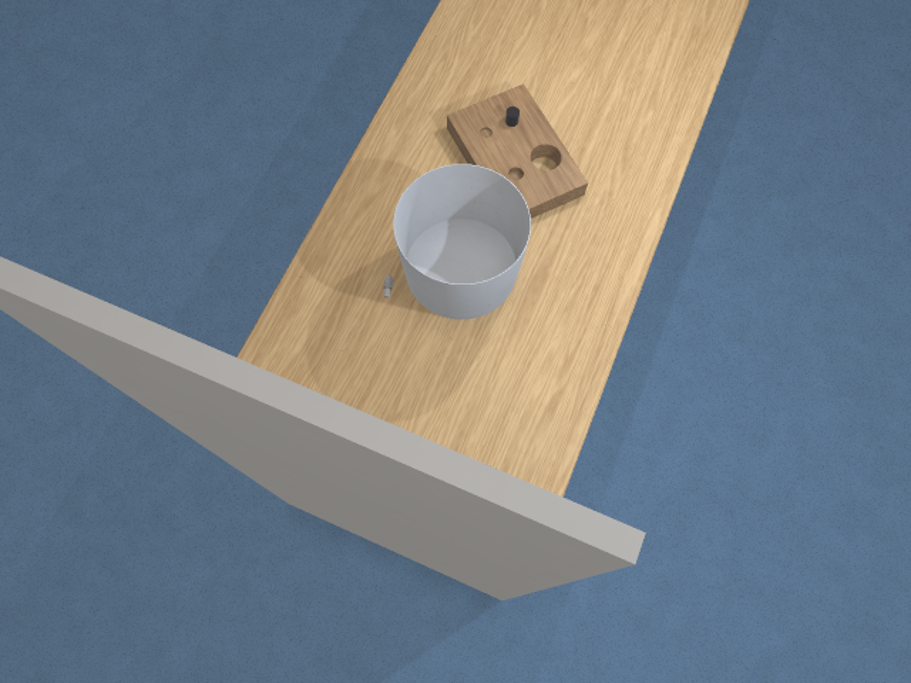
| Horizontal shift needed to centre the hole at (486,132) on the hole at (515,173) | 8.8 centimeters |
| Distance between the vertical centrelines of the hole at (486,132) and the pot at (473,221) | 22.4 centimeters |
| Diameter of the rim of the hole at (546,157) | 4.9 centimeters |
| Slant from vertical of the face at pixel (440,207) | 4 deg |
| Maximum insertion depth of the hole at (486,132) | 0.5 centimeters |
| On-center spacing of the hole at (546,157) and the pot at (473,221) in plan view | 21.9 centimeters |
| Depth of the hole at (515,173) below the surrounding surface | 1.1 centimeters |
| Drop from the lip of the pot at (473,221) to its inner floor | 13.3 centimeters |
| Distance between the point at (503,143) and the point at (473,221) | 13.5 centimeters |
